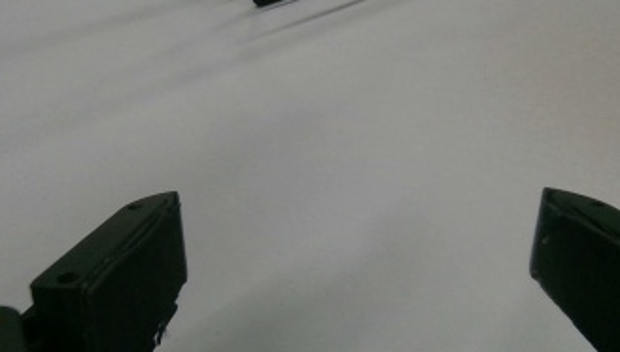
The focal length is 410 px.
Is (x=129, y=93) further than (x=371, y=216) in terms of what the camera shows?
Yes

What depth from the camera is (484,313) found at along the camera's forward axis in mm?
136

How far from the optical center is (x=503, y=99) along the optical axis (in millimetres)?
206

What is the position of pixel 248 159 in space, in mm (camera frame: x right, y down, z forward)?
(-25, -7, 170)

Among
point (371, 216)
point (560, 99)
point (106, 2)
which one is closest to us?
point (371, 216)

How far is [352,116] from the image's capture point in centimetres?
19.0

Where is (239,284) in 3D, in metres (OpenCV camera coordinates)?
(-0.024, 0.036, 0.137)

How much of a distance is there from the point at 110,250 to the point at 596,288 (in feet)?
0.29

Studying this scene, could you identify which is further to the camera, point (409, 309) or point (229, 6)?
point (229, 6)

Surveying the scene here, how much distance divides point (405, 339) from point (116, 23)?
0.691ft

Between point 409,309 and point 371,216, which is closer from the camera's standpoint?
point 409,309

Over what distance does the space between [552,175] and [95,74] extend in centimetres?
21.3

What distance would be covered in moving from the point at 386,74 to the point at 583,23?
0.15m

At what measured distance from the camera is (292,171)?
0.552 ft

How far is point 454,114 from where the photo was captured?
0.643 feet

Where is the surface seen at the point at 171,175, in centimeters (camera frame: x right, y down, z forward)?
(-5.5, 0.0, 16.3)

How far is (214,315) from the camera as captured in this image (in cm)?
13.0

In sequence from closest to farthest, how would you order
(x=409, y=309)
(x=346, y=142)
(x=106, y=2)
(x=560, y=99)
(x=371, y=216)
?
(x=409, y=309), (x=371, y=216), (x=346, y=142), (x=560, y=99), (x=106, y=2)

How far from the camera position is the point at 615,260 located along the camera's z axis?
0.230ft

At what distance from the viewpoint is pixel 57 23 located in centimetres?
21.8

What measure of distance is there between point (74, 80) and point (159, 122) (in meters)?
0.05

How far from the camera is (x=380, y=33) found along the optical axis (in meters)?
0.23
